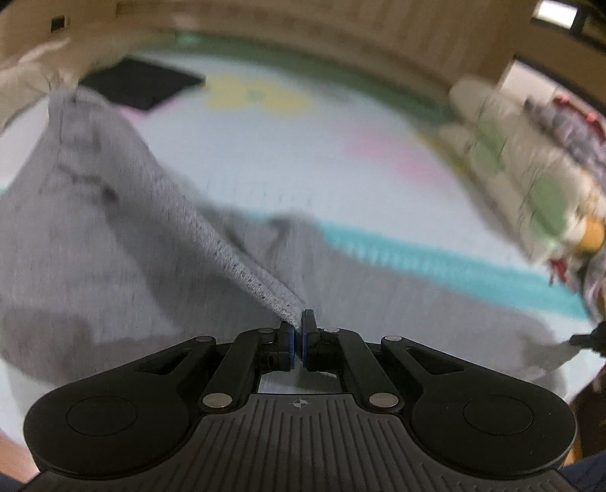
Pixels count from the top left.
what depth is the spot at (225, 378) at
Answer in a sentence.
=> The estimated depth of the spot at (225, 378) from the camera is 2.7 inches.
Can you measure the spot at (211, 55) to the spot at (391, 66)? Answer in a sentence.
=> Measured point to point, the spot at (211, 55) and the spot at (391, 66) are 31.5 inches apart.
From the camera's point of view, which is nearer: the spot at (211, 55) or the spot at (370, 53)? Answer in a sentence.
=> For the spot at (211, 55) versus the spot at (370, 53), closer to the camera is the spot at (211, 55).
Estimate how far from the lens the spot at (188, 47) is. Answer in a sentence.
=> Measured from the camera, the spot at (188, 47) is 31.1 inches away.
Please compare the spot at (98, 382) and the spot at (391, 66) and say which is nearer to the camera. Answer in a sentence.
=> Between the spot at (98, 382) and the spot at (391, 66), the one closer to the camera is the spot at (98, 382).
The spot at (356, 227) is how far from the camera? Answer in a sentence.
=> Measured from the camera, the spot at (356, 227) is 14.3 inches away.
